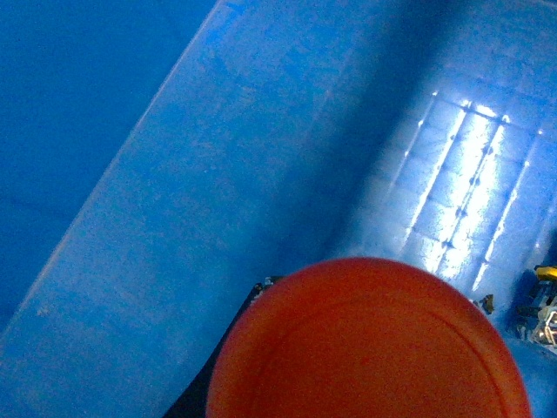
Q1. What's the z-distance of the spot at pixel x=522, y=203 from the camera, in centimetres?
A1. Roughly 21.6cm.

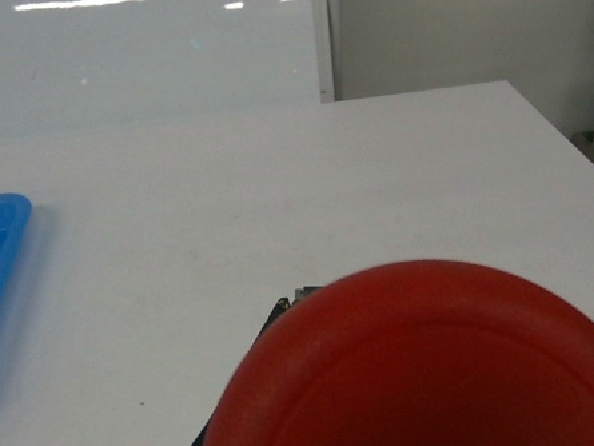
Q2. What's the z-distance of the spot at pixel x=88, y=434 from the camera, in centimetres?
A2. Roughly 39.4cm.

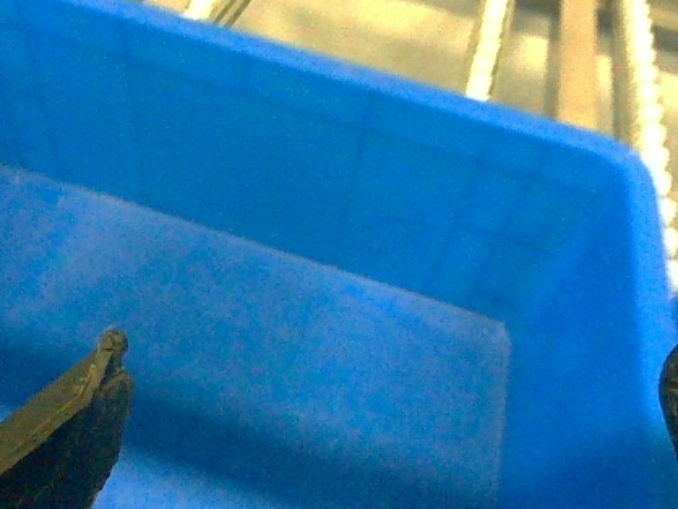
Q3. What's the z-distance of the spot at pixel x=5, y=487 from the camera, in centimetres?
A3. Roughly 7.1cm.

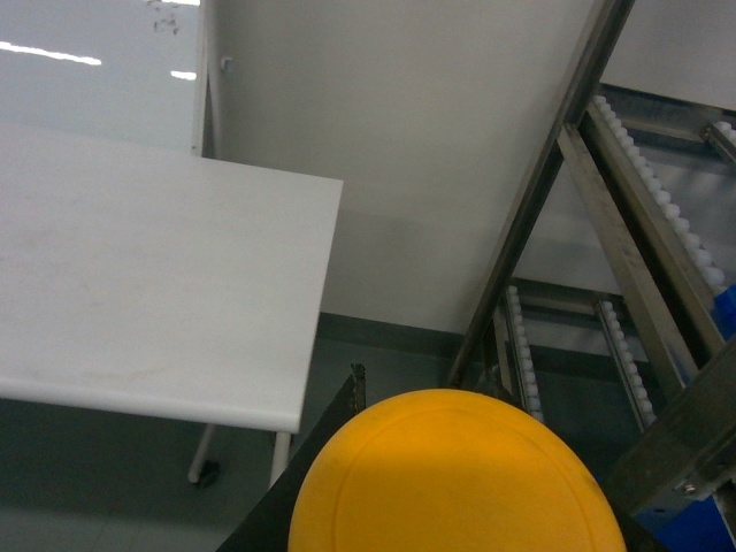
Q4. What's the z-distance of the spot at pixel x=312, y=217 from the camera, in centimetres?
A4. Roughly 68.6cm.

